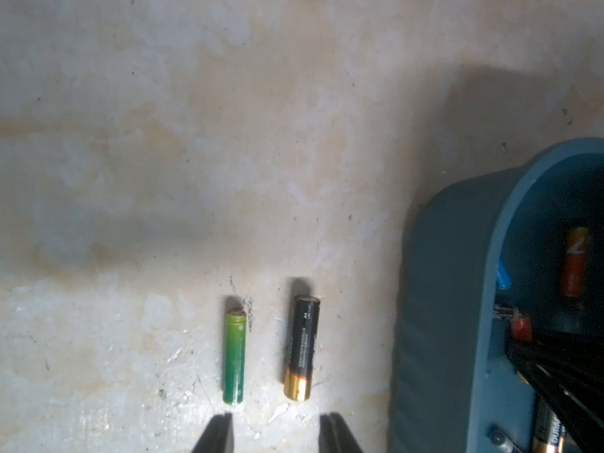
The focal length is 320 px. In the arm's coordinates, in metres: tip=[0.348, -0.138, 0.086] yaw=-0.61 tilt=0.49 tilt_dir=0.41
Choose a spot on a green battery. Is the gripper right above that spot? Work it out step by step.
Green battery: at (234, 361)
Where the gripper would land: (248, 351)
Offset right in the picture ≈ -0.007 m
Offset up in the picture ≈ -0.004 m
Picture right, in the arm's axes = (cos(yaw), sin(yaw)) = (cos(-0.61), sin(-0.61)) = (0.820, -0.573)
Picture up, in the arm's axes = (-sin(yaw), cos(yaw)) = (0.573, 0.820)
Move = offset right × picture right + offset up × picture up = -0.007 × (0.820, -0.573) + (-0.004) × (0.573, 0.820) = (-0.008, 0.001) m
Target = tip + move = (0.348, -0.138) + (-0.008, 0.001) = (0.340, -0.137) m
Length of the move = √((-0.008)² + 0.001²) = 0.008 m
Lined up (within 0.02 m)? 0.008 < 0.02, so yes
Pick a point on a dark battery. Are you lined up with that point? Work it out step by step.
Dark battery: at (306, 306)
Where the gripper would land: (248, 351)
Offset right in the picture ≈ 0.027 m
Offset up in the picture ≈ 0.020 m
Picture right, in the arm's axes = (cos(yaw), sin(yaw)) = (cos(-0.61), sin(-0.61)) = (0.820, -0.573)
Picture up, in the arm's axes = (-sin(yaw), cos(yaw)) = (0.573, 0.820)
Move = offset right × picture right + offset up × picture up = 0.027 × (0.820, -0.573) + 0.020 × (0.573, 0.820) = (0.034, 0.001) m
Target = tip + move = (0.348, -0.138) + (0.034, 0.001) = (0.382, -0.137) m
Length of the move = √(0.034² + 0.001²) = 0.034 m
Lined up (within 0.02 m)? 0.034 ≥ 0.02, so no
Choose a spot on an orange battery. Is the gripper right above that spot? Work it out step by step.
Orange battery: at (577, 237)
Where the gripper would land: (248, 351)
Offset right in the picture ≈ 0.212 m
Offset up in the picture ≈ 0.051 m
Picture right, in the arm's axes = (cos(yaw), sin(yaw)) = (cos(-0.61), sin(-0.61)) = (0.820, -0.573)
Picture up, in the arm's axes = (-sin(yaw), cos(yaw)) = (0.573, 0.820)
Move = offset right × picture right + offset up × picture up = 0.212 × (0.820, -0.573) + 0.051 × (0.573, 0.820) = (0.203, -0.080) m
Target = tip + move = (0.348, -0.138) + (0.203, -0.080) = (0.551, -0.218) m
Length of the move = √(0.203² + (-0.080)²) = 0.218 m
Lined up (within 0.02 m)? 0.218 ≥ 0.02, so no
